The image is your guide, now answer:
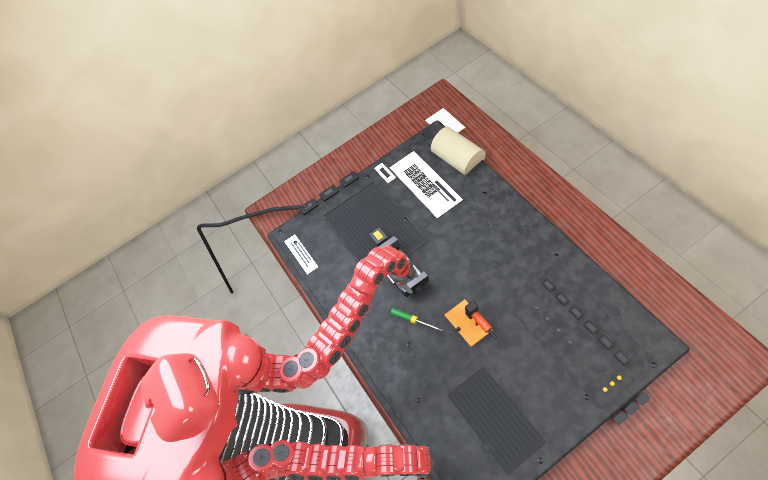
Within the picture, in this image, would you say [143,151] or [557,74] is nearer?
[143,151]

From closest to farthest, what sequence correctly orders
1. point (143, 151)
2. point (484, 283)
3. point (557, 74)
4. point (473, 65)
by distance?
point (484, 283)
point (143, 151)
point (557, 74)
point (473, 65)

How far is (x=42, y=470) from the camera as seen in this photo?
2.739 m

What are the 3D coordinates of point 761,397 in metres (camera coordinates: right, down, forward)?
(1.821, 0.760, 2.382)

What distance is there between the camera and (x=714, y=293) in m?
2.647

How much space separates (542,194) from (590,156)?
114.4 cm

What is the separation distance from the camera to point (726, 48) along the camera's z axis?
2.210 metres

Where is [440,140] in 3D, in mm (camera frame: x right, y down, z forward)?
(270, -476, 2362)

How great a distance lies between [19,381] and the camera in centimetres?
303.4

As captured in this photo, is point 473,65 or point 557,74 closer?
point 557,74

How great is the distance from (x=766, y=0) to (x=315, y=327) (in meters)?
2.610

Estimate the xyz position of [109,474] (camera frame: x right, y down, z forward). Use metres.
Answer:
(-0.711, 0.607, 1.279)

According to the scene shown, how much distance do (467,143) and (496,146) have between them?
0.195 metres

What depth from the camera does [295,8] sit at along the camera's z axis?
2.983 metres

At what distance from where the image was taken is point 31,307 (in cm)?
334.6

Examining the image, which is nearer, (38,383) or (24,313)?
(38,383)

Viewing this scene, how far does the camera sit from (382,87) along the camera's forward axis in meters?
3.768

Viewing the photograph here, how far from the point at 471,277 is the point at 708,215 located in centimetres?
171.5

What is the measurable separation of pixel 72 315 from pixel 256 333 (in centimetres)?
131.9

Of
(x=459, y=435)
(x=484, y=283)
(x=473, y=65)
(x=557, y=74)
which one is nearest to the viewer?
(x=459, y=435)

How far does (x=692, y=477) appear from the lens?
2277 mm

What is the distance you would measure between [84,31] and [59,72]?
0.819 ft

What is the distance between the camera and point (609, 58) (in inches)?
111.09
